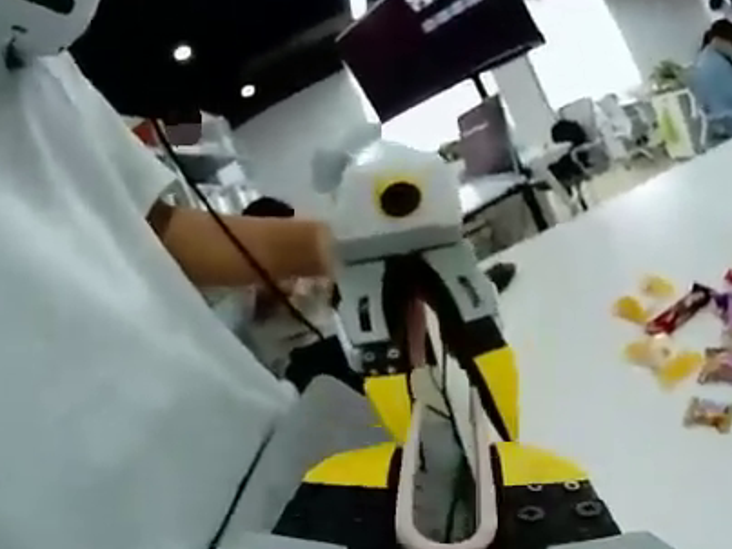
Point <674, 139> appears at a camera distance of 277.9 cm.
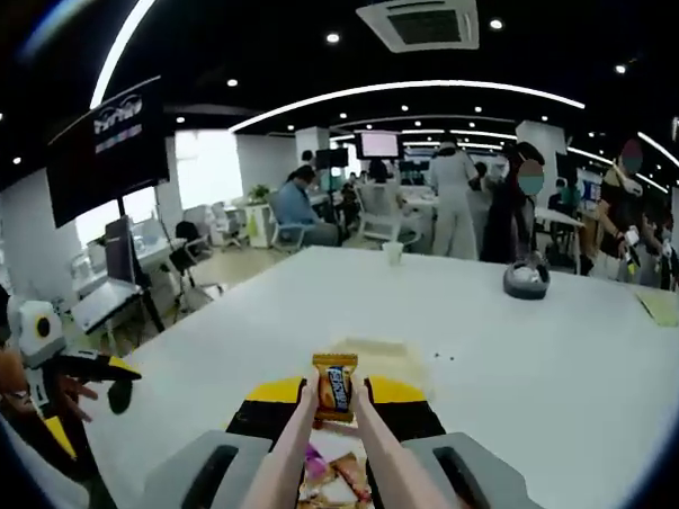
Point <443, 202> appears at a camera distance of 202.8 cm.
